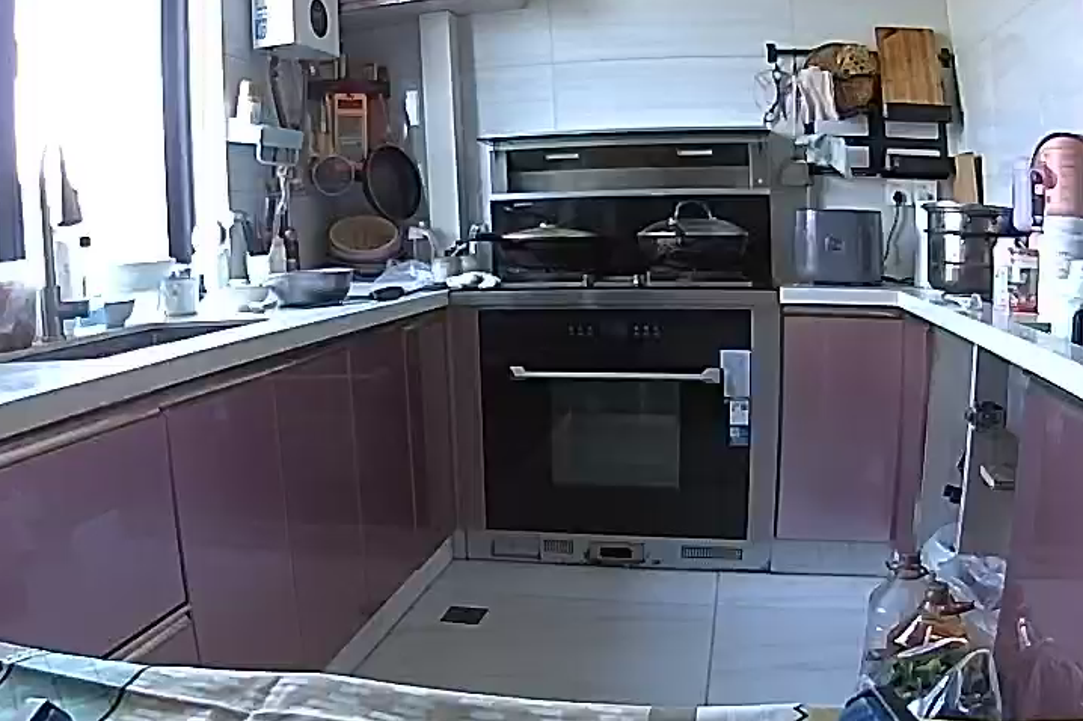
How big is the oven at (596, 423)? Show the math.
True span ≈ 81.8 cm
Opposite edges: (482, 418), (775, 432)
Span in pixels = √((775 − 482)² + (432 − 418)²) = 293 px
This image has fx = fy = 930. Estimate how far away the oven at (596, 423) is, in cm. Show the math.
Depth = focal length × true span ÷ span in pixels = 930 × 81.8 ÷ 293 = 259.6 cm
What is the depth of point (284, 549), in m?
1.72
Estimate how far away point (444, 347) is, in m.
2.59
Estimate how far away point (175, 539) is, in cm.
134.9
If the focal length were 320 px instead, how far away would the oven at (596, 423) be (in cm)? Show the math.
Depth = focal length × true span ÷ span in pixels = 320 × 81.8 ÷ 293 = 89.3 cm
